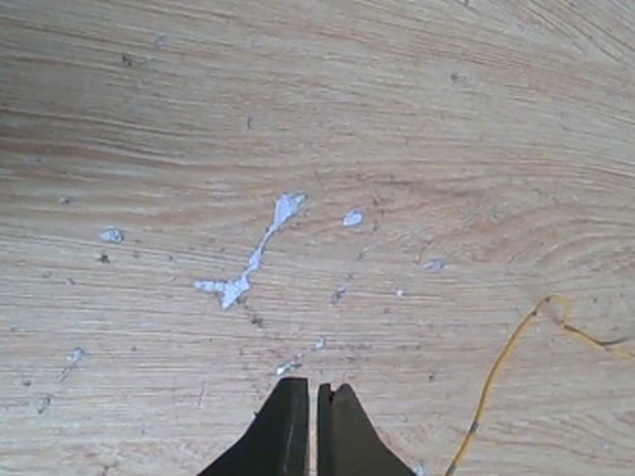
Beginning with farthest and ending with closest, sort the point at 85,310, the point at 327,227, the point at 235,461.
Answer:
the point at 327,227 → the point at 85,310 → the point at 235,461

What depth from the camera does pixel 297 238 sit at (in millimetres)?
226

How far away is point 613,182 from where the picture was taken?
0.962ft

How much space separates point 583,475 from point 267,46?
0.245 m

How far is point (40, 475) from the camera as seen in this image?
199 millimetres

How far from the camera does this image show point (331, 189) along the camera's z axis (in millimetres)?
228

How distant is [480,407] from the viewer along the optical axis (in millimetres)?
285

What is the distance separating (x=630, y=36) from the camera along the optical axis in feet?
0.914

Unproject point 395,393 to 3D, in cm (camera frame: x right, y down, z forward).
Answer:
(2.8, 5.6, 26.1)

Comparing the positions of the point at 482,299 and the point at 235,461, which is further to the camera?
the point at 482,299

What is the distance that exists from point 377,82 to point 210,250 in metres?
0.071

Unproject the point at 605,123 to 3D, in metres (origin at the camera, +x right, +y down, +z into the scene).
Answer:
(0.108, -0.042, 0.283)

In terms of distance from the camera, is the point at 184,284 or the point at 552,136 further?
the point at 552,136

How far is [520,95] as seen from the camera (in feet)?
0.847

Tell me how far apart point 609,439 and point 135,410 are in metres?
0.230

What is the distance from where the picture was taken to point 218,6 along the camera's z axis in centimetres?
19.8

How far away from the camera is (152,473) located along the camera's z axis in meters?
0.217

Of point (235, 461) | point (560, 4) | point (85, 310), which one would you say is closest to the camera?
point (235, 461)

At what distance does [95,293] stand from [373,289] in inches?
3.59

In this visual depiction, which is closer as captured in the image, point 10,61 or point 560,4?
point 10,61

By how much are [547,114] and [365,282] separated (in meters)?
0.090

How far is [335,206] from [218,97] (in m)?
0.050

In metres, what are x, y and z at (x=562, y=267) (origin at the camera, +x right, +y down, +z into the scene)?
(0.095, 0.012, 0.290)
